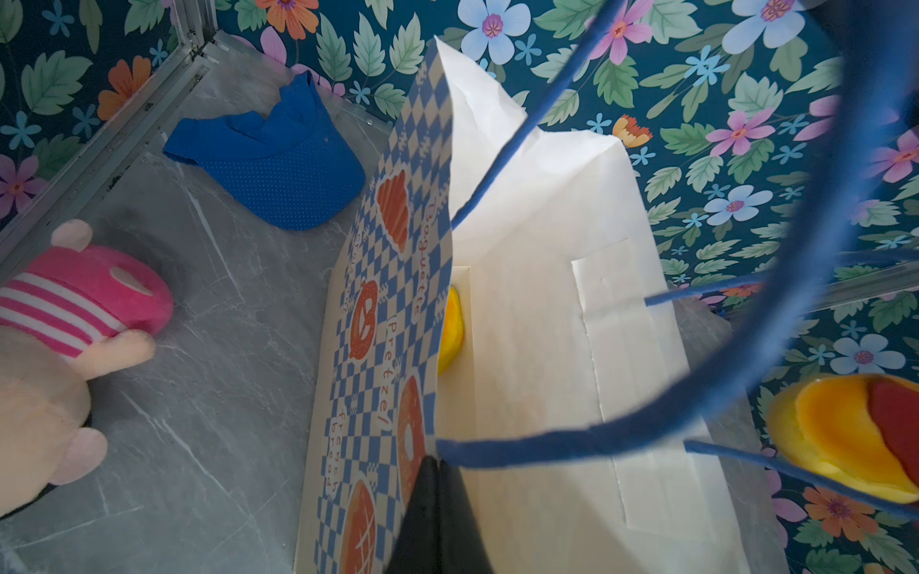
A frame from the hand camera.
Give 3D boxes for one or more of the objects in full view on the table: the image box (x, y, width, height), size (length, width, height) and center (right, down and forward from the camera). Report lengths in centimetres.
- blue cap: [163, 74, 202, 156], [17.7, 15.9, 5.5], [-21.0, -14.2, 37.6] cm

